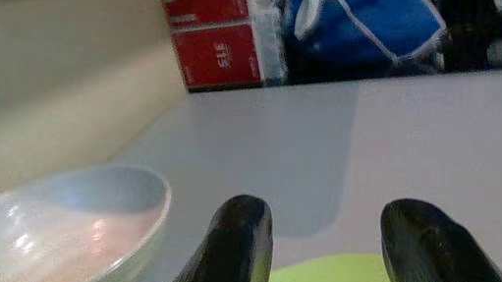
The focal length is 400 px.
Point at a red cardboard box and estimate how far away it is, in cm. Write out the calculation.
Position in the image: (215, 56)
Edges: (179, 61), (256, 53)
Size in pixels = sqrt((256 - 179)^2 + (61 - 53)^2) = 77 px
True size: about 14.1 cm
Depth = focal length * true size / size in pixels = 400 * 14.1 / 77 = 73.2 cm
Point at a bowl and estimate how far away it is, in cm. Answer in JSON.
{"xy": [72, 240], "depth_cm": 29.5}
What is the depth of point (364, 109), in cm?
50.2
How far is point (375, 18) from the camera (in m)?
0.653
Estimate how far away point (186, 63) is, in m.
0.700
